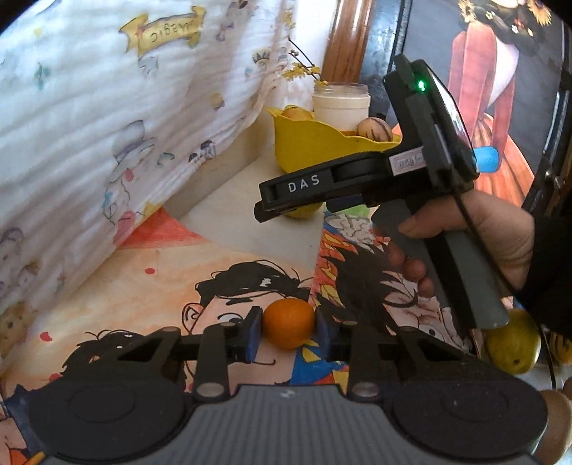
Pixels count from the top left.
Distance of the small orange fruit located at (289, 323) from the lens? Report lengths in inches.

5.3 inches

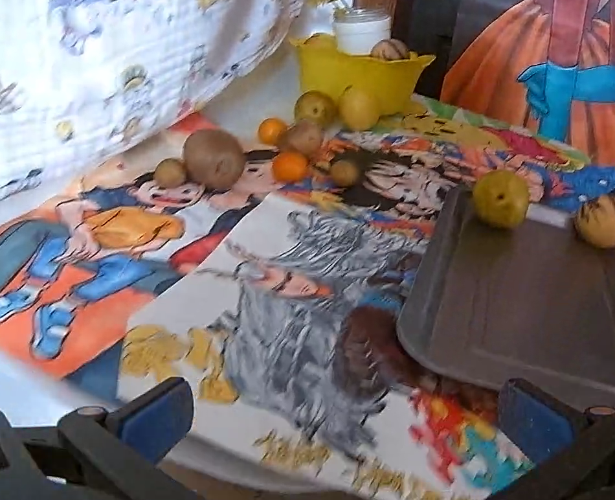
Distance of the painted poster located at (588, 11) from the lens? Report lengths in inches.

31.3 inches

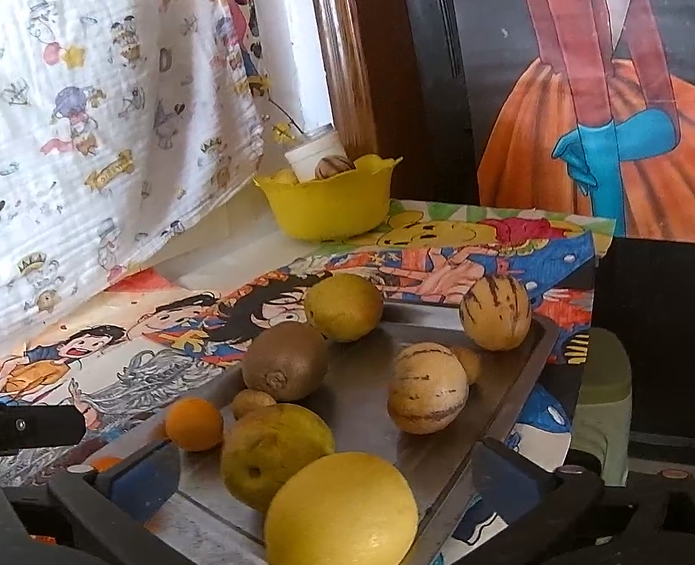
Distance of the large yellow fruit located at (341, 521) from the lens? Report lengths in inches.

5.9 inches

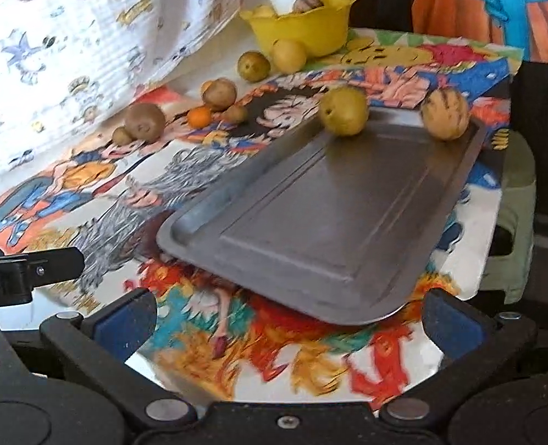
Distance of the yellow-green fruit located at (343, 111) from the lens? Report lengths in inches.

15.9 inches

